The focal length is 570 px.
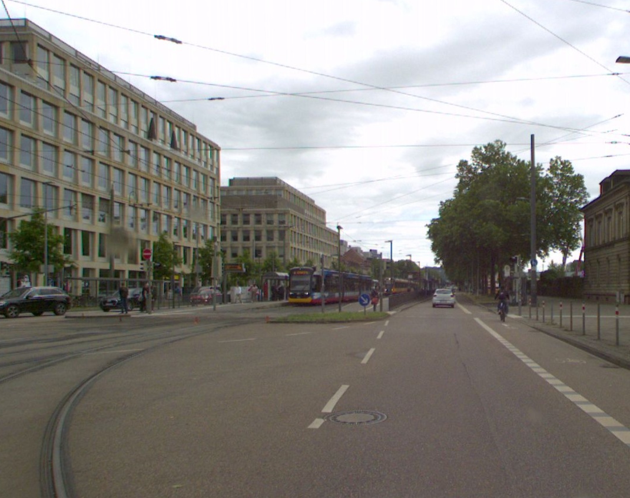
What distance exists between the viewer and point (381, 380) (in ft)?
32.3

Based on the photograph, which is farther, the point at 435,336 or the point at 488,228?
the point at 488,228

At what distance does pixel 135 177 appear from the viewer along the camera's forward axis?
7310 centimetres

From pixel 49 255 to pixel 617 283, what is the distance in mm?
44600

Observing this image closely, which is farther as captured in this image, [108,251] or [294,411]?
[108,251]

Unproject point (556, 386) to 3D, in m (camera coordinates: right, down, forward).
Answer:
(3.92, 2.20, 8.58)

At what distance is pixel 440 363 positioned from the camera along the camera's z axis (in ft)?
38.9

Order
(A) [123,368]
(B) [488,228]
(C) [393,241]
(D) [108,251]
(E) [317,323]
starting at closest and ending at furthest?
1. (A) [123,368]
2. (E) [317,323]
3. (C) [393,241]
4. (B) [488,228]
5. (D) [108,251]

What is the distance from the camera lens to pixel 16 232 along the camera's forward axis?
45813 millimetres

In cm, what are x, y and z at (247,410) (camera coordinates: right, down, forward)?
(-78, 202, 742)

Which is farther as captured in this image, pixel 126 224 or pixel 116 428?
pixel 126 224

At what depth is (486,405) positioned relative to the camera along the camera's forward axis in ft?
24.1

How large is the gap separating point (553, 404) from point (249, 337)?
1299 cm

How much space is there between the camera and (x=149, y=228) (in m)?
75.5

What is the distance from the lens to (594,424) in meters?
5.99

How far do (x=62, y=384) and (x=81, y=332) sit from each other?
1301cm

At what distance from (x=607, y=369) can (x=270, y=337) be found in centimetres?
1089

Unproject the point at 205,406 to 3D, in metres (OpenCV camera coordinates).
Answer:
(-1.35, 2.05, 7.82)

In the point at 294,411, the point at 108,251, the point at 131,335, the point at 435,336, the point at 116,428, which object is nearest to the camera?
the point at 116,428

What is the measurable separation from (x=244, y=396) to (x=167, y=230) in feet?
243

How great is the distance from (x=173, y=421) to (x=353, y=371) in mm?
4781

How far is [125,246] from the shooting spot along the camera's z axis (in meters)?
70.3

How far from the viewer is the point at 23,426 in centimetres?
705
